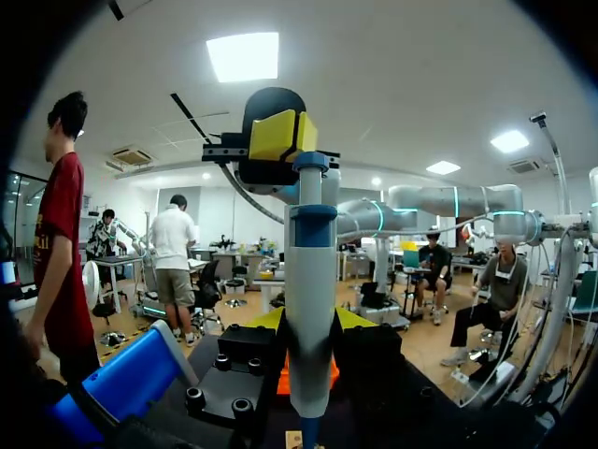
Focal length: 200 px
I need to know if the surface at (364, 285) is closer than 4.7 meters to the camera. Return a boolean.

true

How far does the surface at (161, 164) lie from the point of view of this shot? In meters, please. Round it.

3.2 meters.

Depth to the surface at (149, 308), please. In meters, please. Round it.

I'd estimate 1.8 meters.

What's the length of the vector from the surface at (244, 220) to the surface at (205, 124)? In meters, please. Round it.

Approximately 3.2 meters.

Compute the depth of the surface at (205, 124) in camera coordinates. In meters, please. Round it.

I'd estimate 2.2 meters.

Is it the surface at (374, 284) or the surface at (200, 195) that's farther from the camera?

It would be the surface at (200, 195).

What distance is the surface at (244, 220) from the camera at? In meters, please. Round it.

Somewhere near 5.1 meters.

